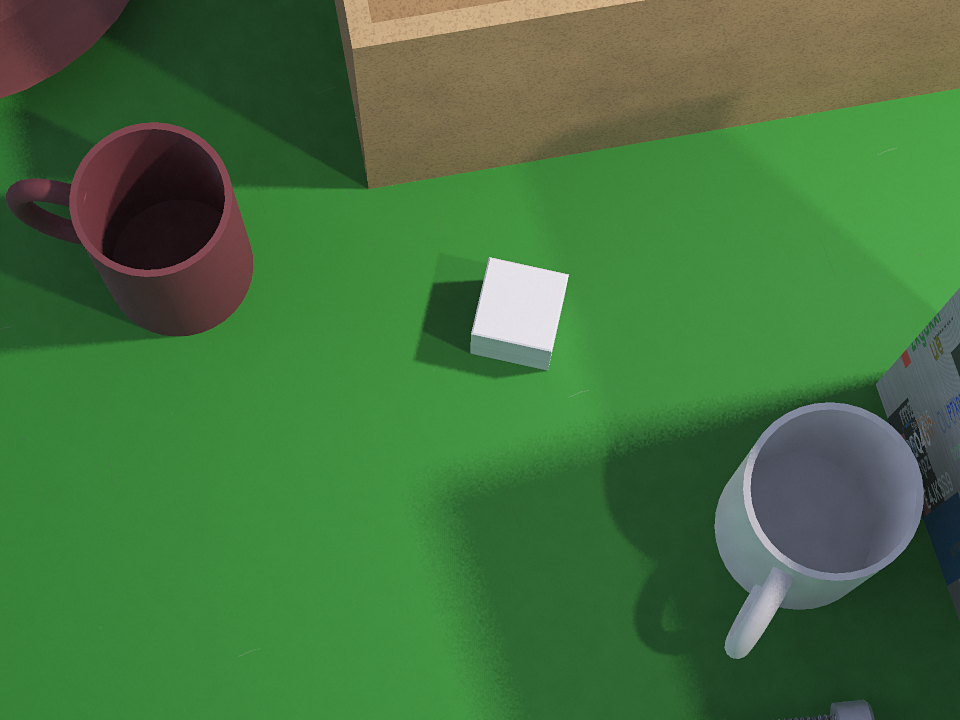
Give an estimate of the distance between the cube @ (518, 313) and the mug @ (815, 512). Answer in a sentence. The distance is about 16.2 cm.
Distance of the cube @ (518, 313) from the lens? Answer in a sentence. It's about 92.1 cm away.
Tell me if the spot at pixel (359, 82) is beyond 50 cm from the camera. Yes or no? Yes.
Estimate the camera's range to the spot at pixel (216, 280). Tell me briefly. 90.0 cm, roughly.
